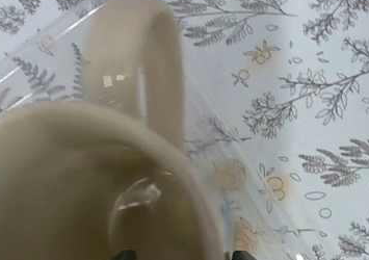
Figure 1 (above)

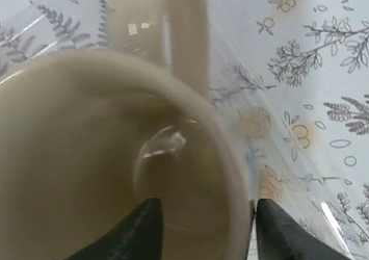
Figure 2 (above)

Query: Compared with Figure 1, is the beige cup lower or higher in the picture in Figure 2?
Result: Higher.
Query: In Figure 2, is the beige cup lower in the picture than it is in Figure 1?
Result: No.
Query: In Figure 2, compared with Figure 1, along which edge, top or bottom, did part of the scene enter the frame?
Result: Bottom.
